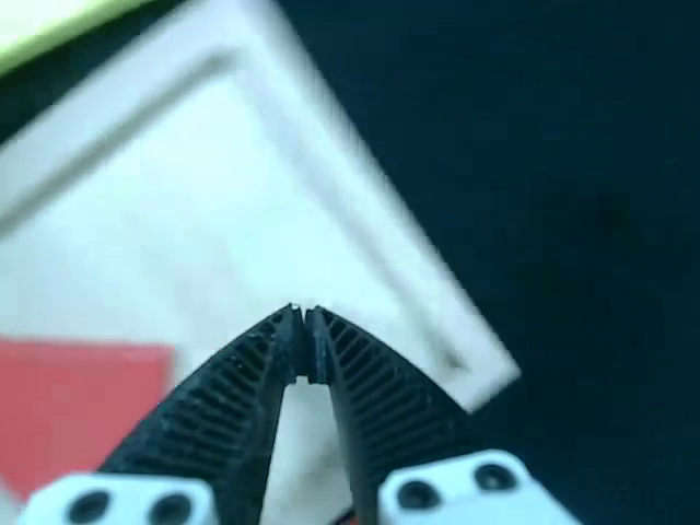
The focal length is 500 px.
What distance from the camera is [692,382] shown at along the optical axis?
15.6cm

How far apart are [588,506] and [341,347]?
103mm

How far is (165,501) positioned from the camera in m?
0.073

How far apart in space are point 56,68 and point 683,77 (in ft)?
0.548

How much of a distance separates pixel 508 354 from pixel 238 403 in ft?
0.272

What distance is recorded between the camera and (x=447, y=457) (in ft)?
0.274

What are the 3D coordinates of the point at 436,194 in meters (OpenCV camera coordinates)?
(0.025, -0.017, 0.135)

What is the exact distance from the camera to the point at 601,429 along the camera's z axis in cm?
15.2

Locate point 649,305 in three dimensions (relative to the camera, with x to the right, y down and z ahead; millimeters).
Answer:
(92, 15, 150)

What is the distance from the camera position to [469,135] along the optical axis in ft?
0.441

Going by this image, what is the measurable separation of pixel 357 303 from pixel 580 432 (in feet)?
0.265

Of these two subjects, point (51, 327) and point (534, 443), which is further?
point (534, 443)

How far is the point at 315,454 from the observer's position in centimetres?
13.7

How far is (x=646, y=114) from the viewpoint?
0.467 feet

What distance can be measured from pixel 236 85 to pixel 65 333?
74 millimetres

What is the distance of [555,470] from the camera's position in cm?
15.1

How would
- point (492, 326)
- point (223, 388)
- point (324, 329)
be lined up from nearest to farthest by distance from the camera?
point (223, 388) < point (324, 329) < point (492, 326)

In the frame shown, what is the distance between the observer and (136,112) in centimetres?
11.7

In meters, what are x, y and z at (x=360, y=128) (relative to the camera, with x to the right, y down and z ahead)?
(0.004, -0.033, 0.130)

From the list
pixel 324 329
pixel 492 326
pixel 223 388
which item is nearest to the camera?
pixel 223 388

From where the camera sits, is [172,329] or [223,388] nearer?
[223,388]

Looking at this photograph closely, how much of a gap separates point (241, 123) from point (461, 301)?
0.247 ft
